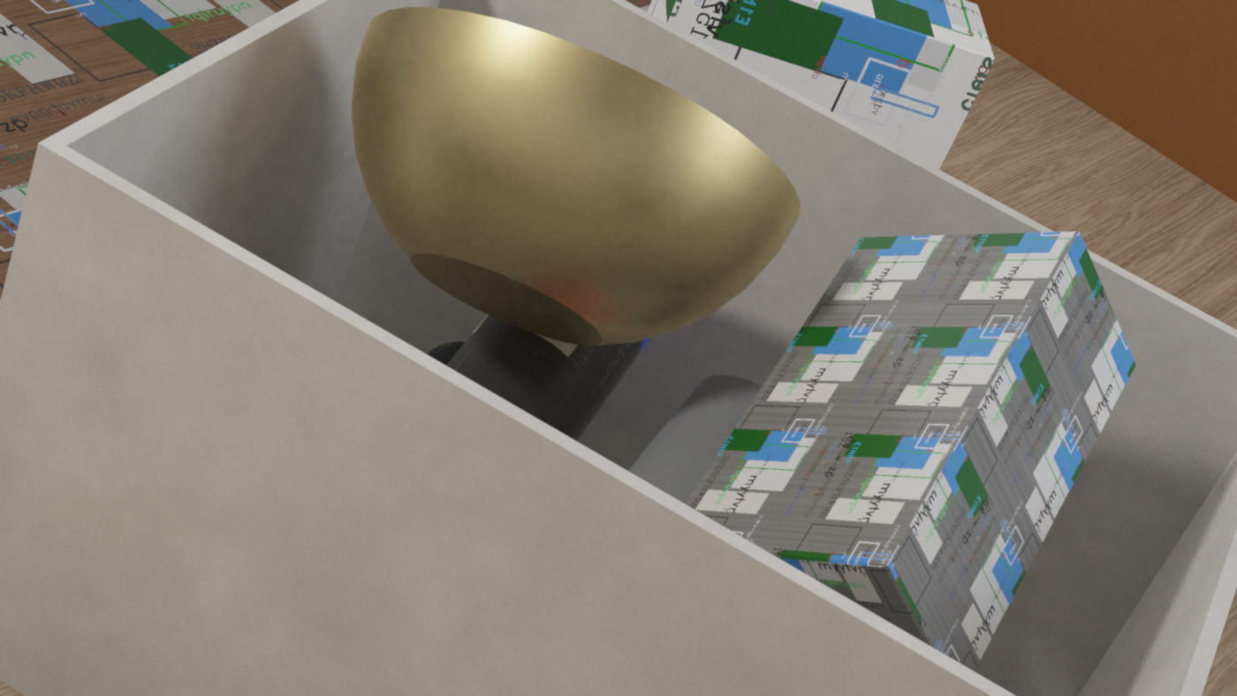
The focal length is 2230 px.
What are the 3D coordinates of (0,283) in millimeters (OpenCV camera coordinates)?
(-578, -60, 2089)

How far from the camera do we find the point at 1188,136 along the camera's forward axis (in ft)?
5.12

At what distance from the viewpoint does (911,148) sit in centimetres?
110.3

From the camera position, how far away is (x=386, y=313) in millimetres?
1053

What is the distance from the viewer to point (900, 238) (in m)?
0.85

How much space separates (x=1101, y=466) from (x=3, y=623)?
0.45 m

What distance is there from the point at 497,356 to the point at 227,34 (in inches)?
71.12

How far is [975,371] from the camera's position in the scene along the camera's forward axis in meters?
0.76

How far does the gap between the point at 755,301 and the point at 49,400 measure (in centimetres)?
33.5

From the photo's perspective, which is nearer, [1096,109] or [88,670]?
[88,670]

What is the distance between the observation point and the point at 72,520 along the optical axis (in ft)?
2.54

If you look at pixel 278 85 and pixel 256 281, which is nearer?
pixel 256 281

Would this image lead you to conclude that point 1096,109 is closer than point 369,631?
No

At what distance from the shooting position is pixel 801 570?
73.4 cm

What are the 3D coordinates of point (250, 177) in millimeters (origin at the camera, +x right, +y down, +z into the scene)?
(-144, -67, 875)

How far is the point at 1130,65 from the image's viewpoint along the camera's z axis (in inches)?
61.87

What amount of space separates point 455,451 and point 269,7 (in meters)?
2.08
